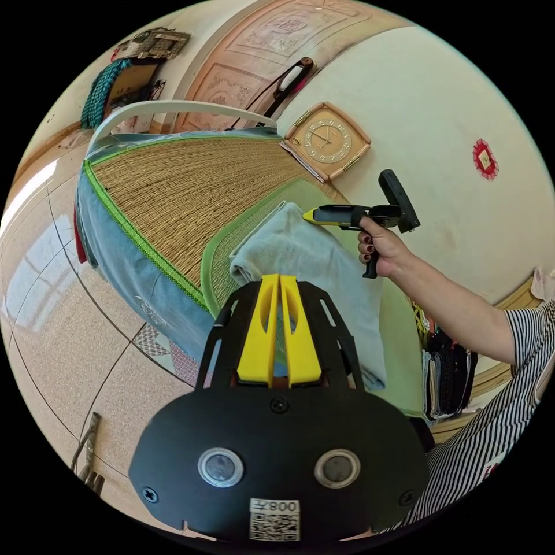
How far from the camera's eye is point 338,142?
73.8cm

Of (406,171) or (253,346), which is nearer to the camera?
(253,346)

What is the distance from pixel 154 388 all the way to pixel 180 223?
770mm

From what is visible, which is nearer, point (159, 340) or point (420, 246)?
point (159, 340)

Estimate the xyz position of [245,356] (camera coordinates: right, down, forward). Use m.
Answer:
(-0.016, 0.034, 0.069)

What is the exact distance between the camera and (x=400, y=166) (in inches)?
27.59

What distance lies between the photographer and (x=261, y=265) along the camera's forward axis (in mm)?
230

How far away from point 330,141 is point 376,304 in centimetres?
98.6

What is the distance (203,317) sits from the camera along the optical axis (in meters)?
0.222

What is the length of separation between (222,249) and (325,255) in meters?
0.227

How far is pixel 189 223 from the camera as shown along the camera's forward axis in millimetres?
245

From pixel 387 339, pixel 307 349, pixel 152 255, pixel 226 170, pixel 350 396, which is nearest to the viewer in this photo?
pixel 350 396

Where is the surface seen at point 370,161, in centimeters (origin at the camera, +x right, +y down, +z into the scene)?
(57.9, -78.5, 77.6)

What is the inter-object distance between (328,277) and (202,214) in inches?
11.40

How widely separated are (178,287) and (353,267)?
1.384 feet

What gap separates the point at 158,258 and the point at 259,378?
0.223 meters

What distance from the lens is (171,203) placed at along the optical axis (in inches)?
9.22

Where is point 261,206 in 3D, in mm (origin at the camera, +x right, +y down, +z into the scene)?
(-53, -198, 389)

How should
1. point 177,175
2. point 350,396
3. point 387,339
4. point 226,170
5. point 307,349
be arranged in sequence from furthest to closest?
point 387,339
point 226,170
point 177,175
point 307,349
point 350,396

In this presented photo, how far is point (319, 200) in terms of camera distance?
2.250 feet

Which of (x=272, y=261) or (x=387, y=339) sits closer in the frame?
(x=272, y=261)

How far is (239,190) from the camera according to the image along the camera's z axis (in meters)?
0.373

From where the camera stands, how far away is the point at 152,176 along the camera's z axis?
0.727 feet
